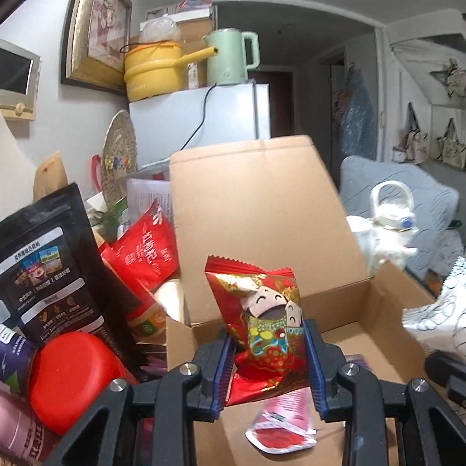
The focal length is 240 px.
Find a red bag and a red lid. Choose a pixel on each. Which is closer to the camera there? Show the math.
Red bag: at (258, 301), depth ≈ 9.2 cm
Red lid: at (76, 365), depth ≈ 12.8 cm
Comparison: 9.2 < 12.8
Answer: red bag
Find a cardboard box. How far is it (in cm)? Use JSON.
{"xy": [262, 203], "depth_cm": 29.9}
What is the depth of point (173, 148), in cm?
73.1
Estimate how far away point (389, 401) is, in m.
0.062
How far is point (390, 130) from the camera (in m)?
1.467
